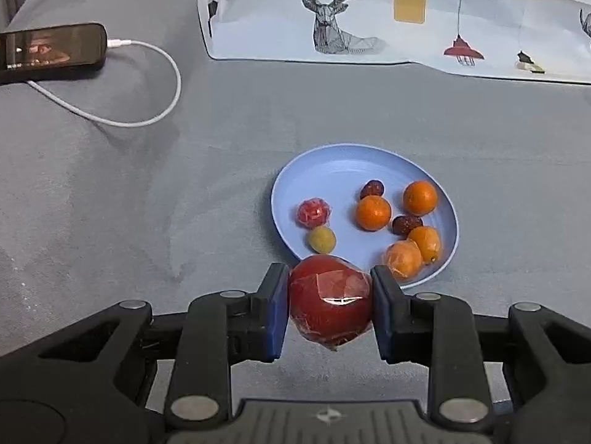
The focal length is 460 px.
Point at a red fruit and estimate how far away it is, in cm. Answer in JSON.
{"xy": [330, 298], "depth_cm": 12.4}
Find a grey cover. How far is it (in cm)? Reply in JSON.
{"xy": [23, 215], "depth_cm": 24.7}
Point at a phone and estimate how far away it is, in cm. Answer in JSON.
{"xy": [63, 52], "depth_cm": 33.4}
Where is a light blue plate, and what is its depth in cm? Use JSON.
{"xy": [333, 173], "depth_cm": 51.7}
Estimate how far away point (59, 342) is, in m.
0.074
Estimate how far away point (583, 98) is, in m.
0.758
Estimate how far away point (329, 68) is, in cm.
69.7
